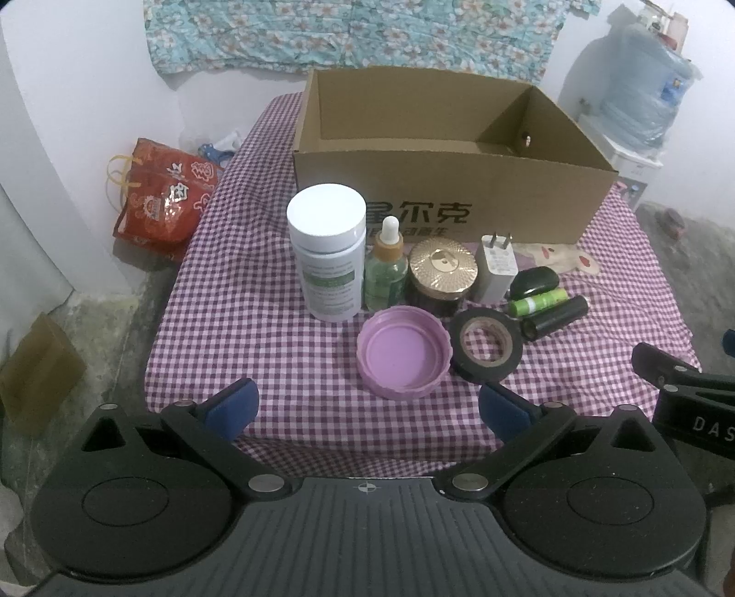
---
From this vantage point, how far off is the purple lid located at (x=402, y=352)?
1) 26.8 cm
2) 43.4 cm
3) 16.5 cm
1) 26.8 cm
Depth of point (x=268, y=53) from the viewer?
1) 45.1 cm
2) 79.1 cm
2) 79.1 cm
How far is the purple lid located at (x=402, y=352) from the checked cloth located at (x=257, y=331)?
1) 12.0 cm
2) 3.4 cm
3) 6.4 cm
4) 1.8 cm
1) 12.0 cm
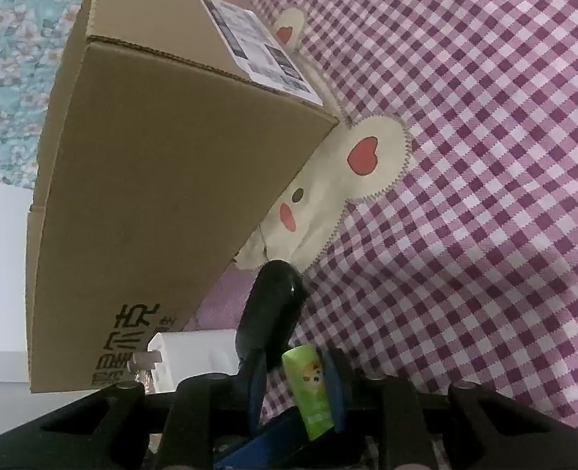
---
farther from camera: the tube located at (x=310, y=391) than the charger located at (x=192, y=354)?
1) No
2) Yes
1) No
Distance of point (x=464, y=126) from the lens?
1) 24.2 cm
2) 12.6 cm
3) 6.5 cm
2) 12.6 cm
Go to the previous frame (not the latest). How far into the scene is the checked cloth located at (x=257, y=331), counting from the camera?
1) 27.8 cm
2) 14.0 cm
1) 27.8 cm
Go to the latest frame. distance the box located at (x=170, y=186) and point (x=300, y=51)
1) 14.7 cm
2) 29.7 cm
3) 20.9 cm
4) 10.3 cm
4) 10.3 cm
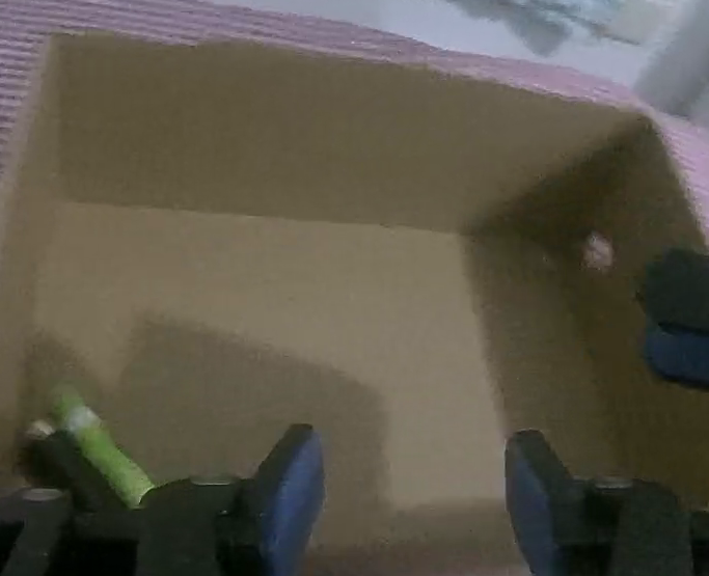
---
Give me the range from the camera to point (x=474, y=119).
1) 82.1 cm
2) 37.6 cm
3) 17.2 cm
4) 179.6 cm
2) 37.6 cm
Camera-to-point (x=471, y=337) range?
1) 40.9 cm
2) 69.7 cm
1) 40.9 cm
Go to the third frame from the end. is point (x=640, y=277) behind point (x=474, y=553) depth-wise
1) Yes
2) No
1) Yes
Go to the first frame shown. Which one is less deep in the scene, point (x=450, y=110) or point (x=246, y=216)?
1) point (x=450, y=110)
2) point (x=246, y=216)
2) point (x=246, y=216)
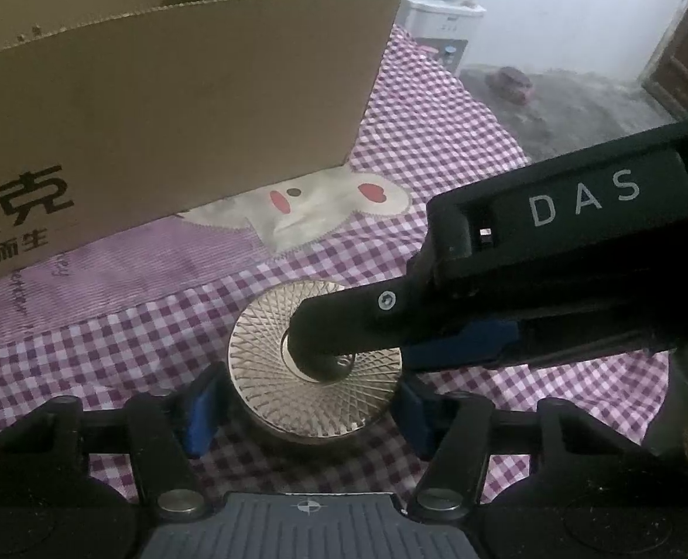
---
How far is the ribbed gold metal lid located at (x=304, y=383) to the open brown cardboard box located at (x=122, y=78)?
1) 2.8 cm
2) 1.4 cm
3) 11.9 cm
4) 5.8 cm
3) 11.9 cm
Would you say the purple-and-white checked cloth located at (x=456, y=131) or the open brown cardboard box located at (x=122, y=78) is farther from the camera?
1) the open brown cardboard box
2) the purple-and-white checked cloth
2) the purple-and-white checked cloth
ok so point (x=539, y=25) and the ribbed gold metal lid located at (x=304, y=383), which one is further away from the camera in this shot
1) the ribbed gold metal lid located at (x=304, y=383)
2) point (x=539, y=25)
2) point (x=539, y=25)
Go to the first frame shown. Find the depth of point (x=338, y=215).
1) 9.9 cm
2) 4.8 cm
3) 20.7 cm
3) 20.7 cm
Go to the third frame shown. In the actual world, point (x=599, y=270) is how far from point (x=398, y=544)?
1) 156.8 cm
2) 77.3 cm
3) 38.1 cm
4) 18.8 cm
4) 18.8 cm
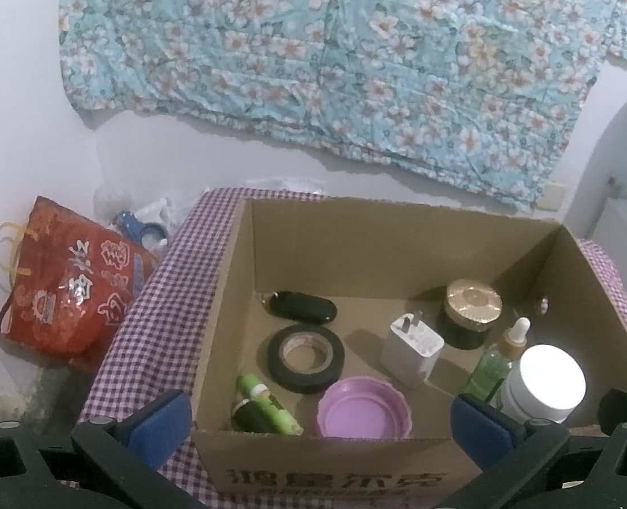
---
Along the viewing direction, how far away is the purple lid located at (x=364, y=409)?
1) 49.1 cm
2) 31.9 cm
2) 31.9 cm
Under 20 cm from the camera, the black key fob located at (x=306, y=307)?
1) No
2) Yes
1) No
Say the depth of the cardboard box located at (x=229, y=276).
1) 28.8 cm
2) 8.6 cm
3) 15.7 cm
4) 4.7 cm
1) 28.8 cm
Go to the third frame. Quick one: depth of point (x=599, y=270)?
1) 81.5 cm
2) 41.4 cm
2) 41.4 cm
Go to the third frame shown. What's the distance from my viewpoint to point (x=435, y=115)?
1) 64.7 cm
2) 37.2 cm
2) 37.2 cm
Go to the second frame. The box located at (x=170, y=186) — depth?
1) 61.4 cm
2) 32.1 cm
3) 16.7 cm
3) 16.7 cm
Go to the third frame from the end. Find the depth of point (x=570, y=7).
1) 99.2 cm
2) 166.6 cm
1) 99.2 cm
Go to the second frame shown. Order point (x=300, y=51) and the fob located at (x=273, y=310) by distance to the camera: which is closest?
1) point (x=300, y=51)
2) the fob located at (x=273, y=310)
2) the fob located at (x=273, y=310)
